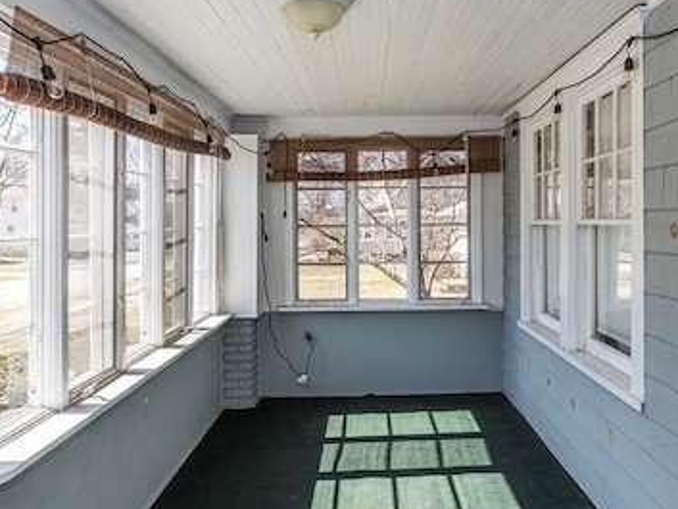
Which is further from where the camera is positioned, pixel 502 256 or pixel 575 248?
pixel 502 256

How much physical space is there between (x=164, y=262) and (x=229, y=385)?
1665 mm

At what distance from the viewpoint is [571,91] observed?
3131 millimetres

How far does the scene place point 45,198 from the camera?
7.31 feet

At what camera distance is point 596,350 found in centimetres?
307

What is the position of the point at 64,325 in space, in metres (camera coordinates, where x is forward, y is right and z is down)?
(2.33, -1.09, 0.28)

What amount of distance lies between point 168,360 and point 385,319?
2.18 m

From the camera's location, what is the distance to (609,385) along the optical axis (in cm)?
264

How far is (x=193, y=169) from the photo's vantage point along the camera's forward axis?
13.0ft

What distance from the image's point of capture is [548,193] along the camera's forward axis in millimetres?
3757

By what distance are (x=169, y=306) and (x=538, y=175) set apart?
2.69 metres

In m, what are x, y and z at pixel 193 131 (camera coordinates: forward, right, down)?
(3.58, -0.92, -0.79)

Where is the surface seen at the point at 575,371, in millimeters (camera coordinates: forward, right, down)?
(3197, 1389, 681)

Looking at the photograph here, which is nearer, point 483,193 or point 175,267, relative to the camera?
point 175,267

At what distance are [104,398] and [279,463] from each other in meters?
1.46

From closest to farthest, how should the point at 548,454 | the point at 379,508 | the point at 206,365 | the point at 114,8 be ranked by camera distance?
the point at 114,8, the point at 379,508, the point at 548,454, the point at 206,365

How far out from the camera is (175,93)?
345 cm

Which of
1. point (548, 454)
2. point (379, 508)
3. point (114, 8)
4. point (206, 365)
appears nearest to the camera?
point (114, 8)

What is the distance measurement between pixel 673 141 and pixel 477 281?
2.86 metres

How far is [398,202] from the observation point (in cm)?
491

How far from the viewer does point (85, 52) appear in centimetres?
225

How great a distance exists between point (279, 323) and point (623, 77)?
11.2ft

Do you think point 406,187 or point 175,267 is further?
point 406,187
